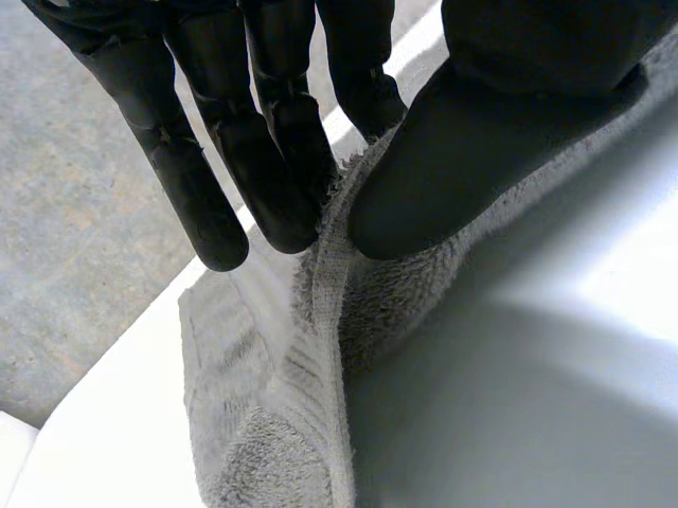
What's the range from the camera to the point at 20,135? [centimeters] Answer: The depth is 51.9 cm.
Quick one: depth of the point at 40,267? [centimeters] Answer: The depth is 54.7 cm.
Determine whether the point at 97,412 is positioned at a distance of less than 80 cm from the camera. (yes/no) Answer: yes
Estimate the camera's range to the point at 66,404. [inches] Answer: Approximately 21.3 in.
